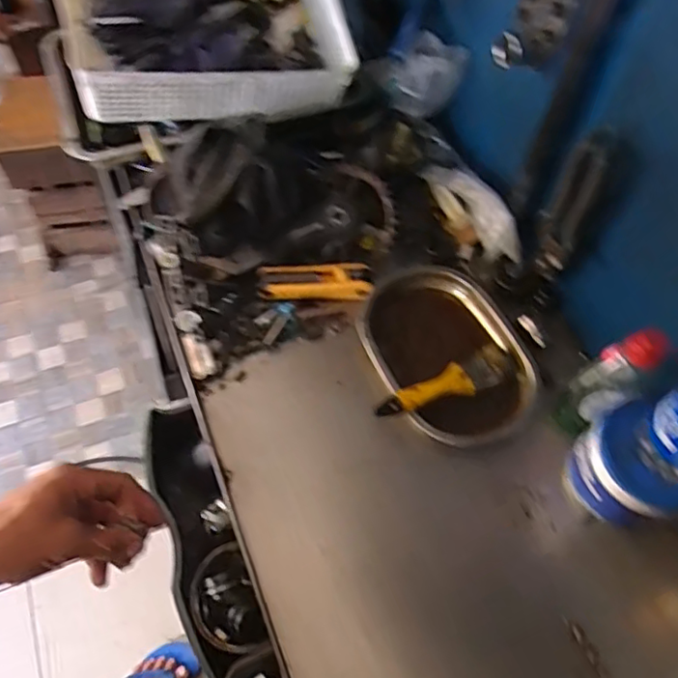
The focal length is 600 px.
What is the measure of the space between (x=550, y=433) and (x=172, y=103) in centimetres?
56.5

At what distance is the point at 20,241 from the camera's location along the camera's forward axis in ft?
5.893

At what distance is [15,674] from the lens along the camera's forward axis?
4.063 feet

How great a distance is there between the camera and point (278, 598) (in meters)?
0.526

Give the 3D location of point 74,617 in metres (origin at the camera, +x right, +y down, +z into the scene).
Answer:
(-0.566, 0.597, 1.283)

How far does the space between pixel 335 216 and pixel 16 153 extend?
117.3 cm

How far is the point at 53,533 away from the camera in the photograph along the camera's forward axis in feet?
1.418

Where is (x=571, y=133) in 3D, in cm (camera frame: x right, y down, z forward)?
(22.6, -20.0, 58.4)

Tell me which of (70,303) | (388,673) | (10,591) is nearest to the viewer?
(388,673)

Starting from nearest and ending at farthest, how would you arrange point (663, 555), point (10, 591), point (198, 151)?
point (663, 555) → point (198, 151) → point (10, 591)

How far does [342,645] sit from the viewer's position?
51.0 cm

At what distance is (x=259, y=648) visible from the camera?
1.868 feet

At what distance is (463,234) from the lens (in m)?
0.738

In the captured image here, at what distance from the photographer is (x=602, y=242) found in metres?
0.595

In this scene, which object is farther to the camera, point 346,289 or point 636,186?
point 346,289

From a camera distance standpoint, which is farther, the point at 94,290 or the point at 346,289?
the point at 94,290

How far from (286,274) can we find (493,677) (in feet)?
1.485

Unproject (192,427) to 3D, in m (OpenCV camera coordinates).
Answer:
(-0.169, 0.102, 0.693)

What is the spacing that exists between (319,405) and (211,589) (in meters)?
0.210

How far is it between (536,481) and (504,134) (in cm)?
37.8

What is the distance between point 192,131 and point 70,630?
111.5cm

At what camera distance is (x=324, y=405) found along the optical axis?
62.4 centimetres
